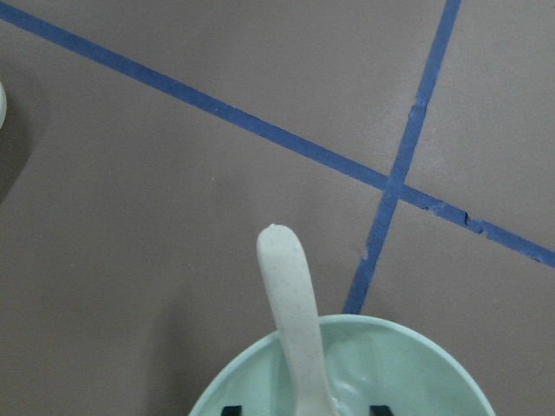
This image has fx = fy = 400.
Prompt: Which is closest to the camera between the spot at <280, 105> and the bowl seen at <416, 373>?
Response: the bowl seen at <416, 373>

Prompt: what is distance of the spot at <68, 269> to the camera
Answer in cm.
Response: around 20.1 cm

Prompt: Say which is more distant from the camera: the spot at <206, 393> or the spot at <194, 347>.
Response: the spot at <194, 347>

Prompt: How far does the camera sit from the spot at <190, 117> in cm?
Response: around 22.9 cm

